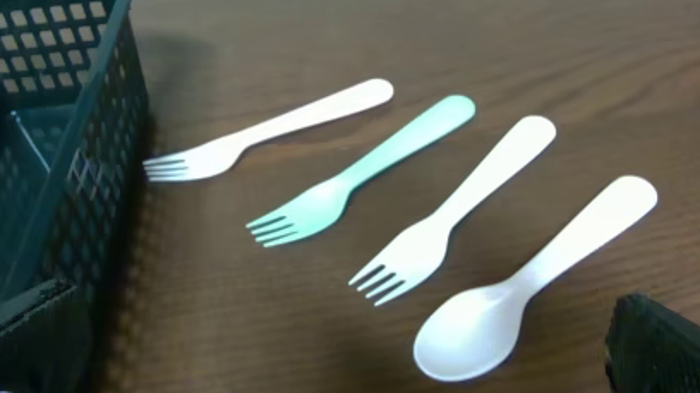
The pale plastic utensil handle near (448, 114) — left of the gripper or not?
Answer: No.
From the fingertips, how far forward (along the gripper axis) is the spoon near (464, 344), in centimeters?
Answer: Around 10.5 centimeters forward.
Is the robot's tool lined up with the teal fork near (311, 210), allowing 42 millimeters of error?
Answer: No.
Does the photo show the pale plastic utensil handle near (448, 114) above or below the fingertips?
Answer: The pale plastic utensil handle near (448, 114) appears above the fingertips in the photo.
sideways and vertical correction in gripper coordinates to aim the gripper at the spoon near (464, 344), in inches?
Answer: Aligning the claw with the spoon near (464, 344) in the gripper frame takes 2.0 inches right and 4.3 inches down.
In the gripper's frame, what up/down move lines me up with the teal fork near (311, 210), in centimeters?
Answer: In the gripper frame, the vertical correction needed to align with the teal fork near (311, 210) is 9.1 centimeters down.
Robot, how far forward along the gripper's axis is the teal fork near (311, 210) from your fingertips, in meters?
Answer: 0.179 meters.
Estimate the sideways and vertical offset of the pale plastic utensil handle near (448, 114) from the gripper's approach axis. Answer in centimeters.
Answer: Move the gripper 6.3 centimeters right and 6.4 centimeters down.
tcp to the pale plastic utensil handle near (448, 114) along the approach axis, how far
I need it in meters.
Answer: 0.246 meters.
